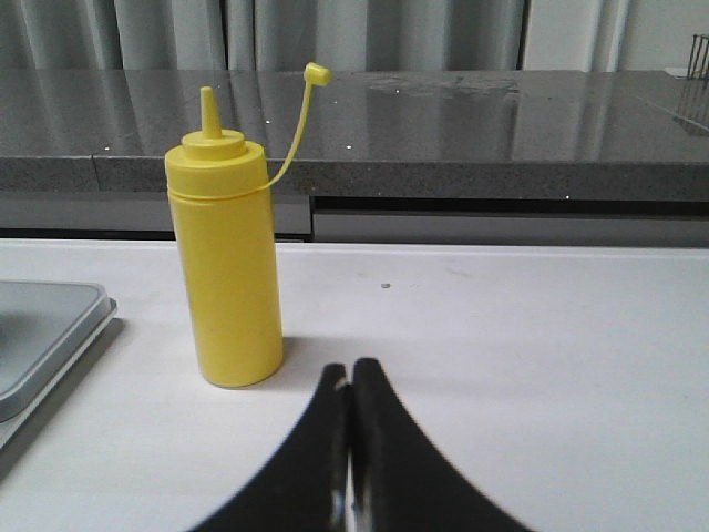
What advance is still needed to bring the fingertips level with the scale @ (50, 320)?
About 26.6 cm along the axis.
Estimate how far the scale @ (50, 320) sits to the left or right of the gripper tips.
It comes to 22.8 cm left.
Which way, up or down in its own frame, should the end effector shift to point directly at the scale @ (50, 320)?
Move down.
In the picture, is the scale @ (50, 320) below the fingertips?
No.
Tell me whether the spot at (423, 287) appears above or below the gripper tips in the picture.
The spot at (423, 287) appears above the gripper tips in the picture.
